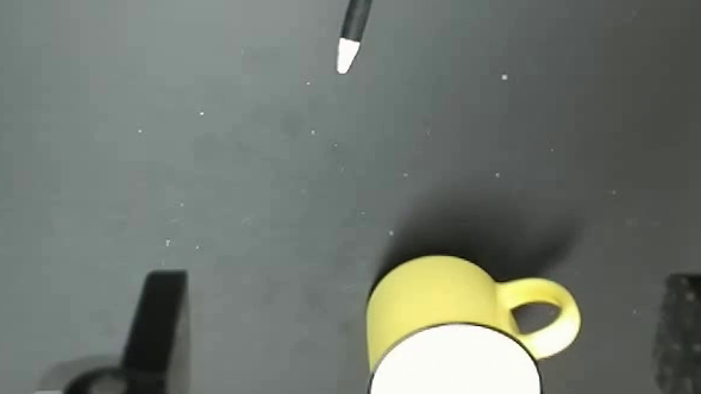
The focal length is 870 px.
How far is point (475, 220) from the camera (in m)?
0.531
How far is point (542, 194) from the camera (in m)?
0.521
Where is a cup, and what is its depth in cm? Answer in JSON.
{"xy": [454, 393], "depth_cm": 48.3}
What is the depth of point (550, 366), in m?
0.576
